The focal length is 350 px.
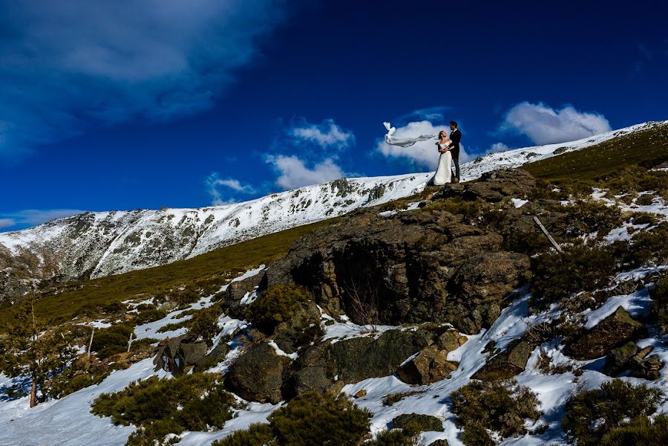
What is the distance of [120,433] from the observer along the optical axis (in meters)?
15.7

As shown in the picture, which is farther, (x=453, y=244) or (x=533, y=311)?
(x=453, y=244)

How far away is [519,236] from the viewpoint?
16.7m

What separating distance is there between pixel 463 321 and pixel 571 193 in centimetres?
1420

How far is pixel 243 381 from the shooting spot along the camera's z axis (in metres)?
15.9

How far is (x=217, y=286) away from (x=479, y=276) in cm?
3769

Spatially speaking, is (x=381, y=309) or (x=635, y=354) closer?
(x=635, y=354)

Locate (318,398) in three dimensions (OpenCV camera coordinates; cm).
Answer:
(-57, 660, 1309)

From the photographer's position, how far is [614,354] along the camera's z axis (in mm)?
8680

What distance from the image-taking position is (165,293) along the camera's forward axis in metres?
50.3

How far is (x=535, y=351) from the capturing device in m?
10.6

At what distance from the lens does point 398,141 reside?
19500mm

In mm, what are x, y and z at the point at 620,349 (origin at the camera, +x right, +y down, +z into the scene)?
(7132, 3146, 8648)

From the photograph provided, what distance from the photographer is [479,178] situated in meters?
27.6

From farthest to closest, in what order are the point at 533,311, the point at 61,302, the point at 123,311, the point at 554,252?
the point at 61,302, the point at 123,311, the point at 554,252, the point at 533,311

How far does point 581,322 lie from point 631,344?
1705 mm

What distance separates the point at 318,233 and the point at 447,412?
700 inches

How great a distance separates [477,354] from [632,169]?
87.0ft

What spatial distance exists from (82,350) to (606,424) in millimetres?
38546

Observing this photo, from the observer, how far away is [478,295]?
559 inches

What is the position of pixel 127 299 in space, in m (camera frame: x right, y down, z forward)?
(-33.04, 12.28, 55.59)

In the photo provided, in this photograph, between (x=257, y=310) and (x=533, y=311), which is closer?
(x=533, y=311)

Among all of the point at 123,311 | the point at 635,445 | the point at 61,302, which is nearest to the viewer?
the point at 635,445
